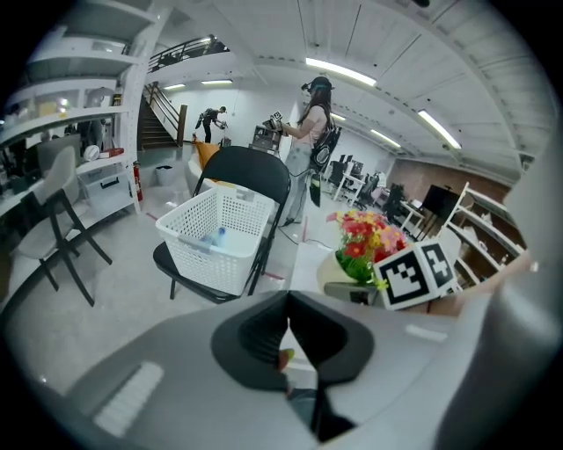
Work out how far the spot at pixel [186, 135] is from the camera's viewpoint.
3.75 m
What distance is there between the spot at pixel [186, 135] and the spot at pixel [175, 143]?
1.33 m
Can you see whether the spot at pixel [358, 198] or the spot at pixel [340, 312] is farther from the camera?
the spot at pixel [358, 198]
